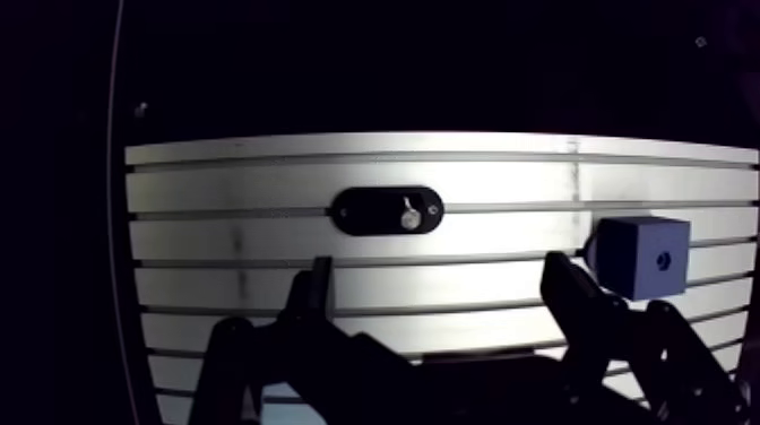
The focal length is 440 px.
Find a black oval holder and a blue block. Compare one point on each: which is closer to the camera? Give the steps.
Black oval holder: at (362, 211), depth ≈ 40.2 cm
Blue block: at (642, 257), depth ≈ 35.0 cm
Comparison: 35.0 < 40.2
Closer to the camera: blue block
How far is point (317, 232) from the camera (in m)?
0.414
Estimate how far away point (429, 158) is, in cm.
41.6
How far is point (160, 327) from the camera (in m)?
0.422
